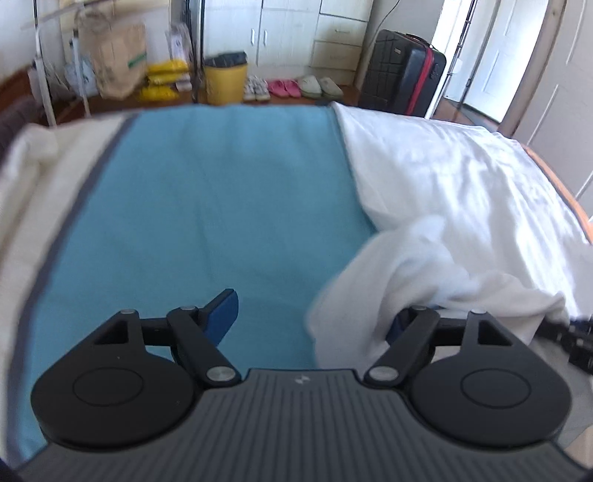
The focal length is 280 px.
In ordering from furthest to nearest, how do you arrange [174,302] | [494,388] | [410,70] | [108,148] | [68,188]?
[410,70]
[108,148]
[68,188]
[174,302]
[494,388]

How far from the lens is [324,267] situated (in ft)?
0.794

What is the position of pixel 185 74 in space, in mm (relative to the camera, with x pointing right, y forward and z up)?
(-663, 1300, 894)

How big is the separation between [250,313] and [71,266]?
0.612ft

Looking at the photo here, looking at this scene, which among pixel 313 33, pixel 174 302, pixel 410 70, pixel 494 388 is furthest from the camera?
pixel 313 33

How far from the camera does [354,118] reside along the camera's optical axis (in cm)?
43.3

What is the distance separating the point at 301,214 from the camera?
28.1cm

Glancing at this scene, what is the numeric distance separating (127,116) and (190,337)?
465 mm

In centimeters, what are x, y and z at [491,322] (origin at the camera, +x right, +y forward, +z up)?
(6.7, 7.6, -3.2)

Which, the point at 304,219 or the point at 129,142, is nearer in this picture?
the point at 304,219

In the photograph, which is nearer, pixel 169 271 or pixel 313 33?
pixel 169 271

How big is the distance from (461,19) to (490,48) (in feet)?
5.281

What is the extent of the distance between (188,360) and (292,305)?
0.152 m

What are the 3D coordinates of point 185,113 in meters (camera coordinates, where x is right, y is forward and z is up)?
(-0.189, 0.393, 0.190)

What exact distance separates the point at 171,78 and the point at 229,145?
4.490 ft

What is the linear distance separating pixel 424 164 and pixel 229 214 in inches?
11.12

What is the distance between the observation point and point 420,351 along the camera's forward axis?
0.069 meters

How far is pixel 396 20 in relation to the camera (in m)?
1.190

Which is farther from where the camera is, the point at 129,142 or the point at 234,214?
the point at 129,142

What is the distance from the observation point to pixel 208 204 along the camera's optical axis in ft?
0.906

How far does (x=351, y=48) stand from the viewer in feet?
5.099

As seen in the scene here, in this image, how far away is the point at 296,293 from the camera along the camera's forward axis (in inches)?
8.77

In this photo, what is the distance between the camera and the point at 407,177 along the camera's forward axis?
0.336 meters
